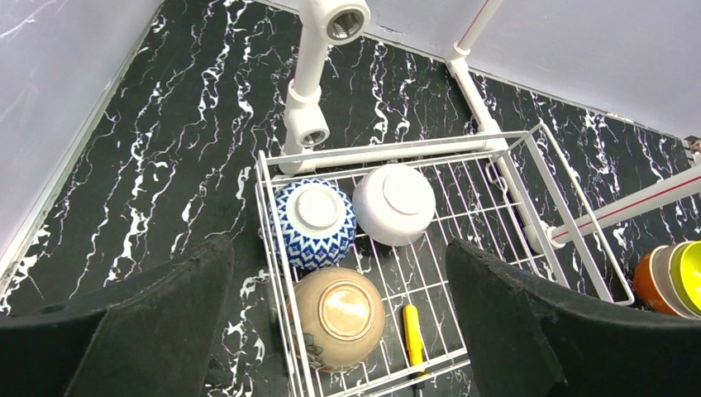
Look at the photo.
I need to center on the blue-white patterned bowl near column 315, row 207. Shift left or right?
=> left
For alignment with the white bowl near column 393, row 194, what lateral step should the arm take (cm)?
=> 6.1 cm to the right
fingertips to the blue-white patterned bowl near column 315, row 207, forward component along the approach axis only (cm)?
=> 16.7 cm
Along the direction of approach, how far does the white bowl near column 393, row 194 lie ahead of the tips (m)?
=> 0.202 m
